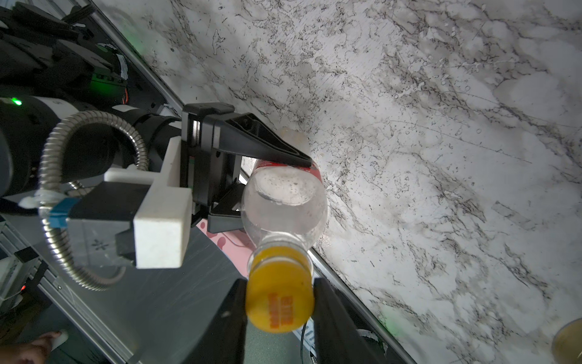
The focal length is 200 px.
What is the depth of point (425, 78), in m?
0.258
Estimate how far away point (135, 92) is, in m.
0.327
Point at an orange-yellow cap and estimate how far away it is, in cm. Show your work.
Pixel: (279, 290)
Opposite edges: (246, 289), (312, 289)
Size in the image = 312 - 246 = 66 px
Actual size ≈ 2.7 cm
Distance = focal length * actual size / size in the image = 200 * 2.7 / 66 = 8.2 cm
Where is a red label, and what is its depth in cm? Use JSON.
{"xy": [261, 163], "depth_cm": 16.2}
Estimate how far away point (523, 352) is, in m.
0.306
